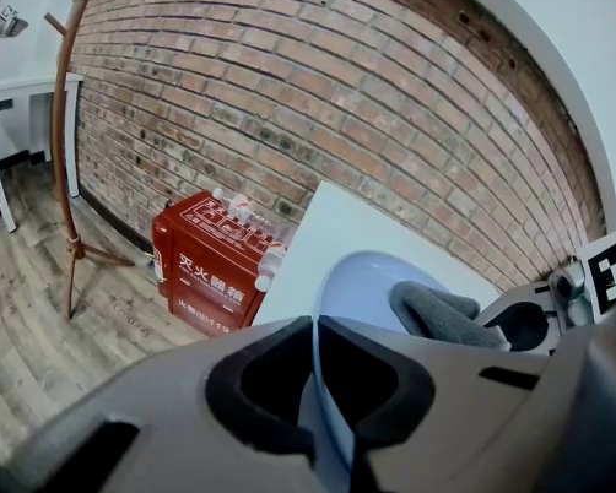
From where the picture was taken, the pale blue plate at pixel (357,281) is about 18 cm away.
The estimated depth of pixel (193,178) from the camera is 56 cm.
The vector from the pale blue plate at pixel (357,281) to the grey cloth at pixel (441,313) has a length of 8 cm.
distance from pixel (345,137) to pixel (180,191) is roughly 61 cm
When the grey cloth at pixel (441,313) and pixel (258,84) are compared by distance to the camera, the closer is the grey cloth at pixel (441,313).
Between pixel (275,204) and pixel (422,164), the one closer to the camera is pixel (422,164).
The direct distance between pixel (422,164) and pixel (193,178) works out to 73 cm.
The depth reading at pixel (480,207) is 45 cm.
